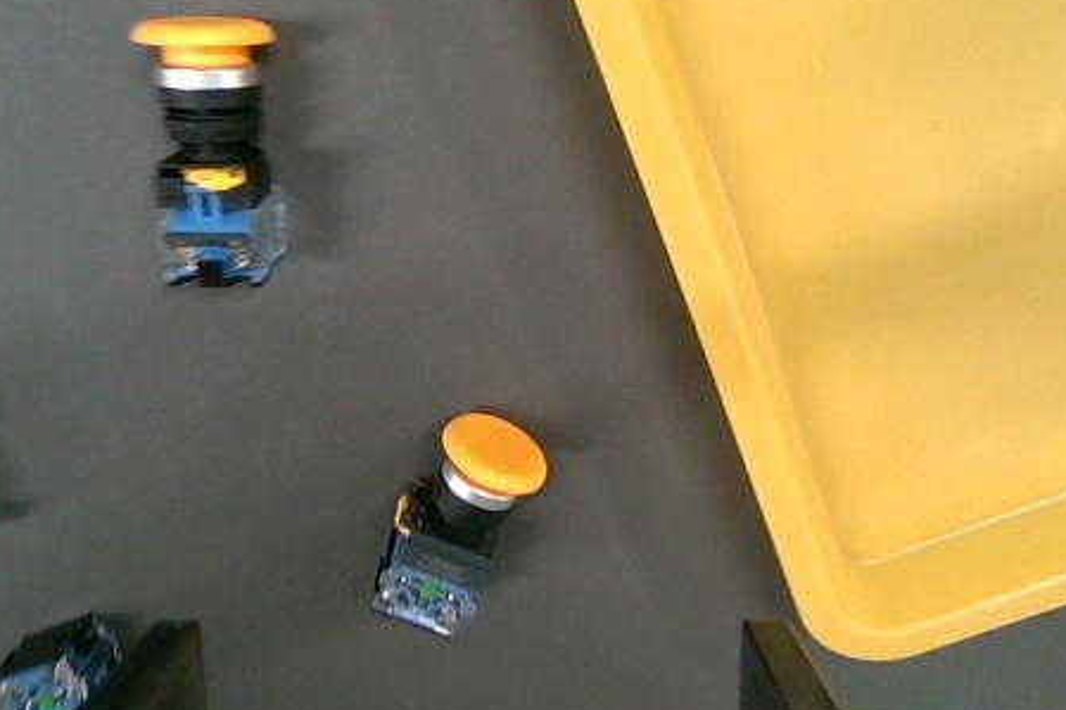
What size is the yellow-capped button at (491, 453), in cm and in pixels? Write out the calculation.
True size ≈ 3.8 cm
Edge pixels: (444, 430), (544, 480)
Size in the image = √((544 − 444)² + (480 − 430)²) = 112 px
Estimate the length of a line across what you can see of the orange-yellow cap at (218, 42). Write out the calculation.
True size ≈ 3.8 cm
Edge pixels: (134, 42), (271, 42)
Size in the image = 271 − 134 = 137 px
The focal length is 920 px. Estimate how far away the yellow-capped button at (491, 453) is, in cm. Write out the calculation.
Distance = focal length × true size ÷ size in the image = 920 × 3.8 ÷ 112 = 31.2 cm
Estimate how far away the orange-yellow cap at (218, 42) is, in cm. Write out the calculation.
Distance = focal length × true size ÷ size in the image = 920 × 3.8 ÷ 137 = 25.5 cm
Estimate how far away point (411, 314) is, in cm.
32.2
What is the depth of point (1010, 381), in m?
0.334
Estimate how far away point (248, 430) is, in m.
0.338
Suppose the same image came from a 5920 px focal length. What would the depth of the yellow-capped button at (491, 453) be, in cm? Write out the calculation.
Distance = focal length × true size ÷ size in the image = 5920 × 3.8 ÷ 112 = 200.9 cm
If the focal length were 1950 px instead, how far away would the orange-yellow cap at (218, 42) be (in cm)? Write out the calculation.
Distance = focal length × true size ÷ size in the image = 1950 × 3.8 ÷ 137 = 54.1 cm
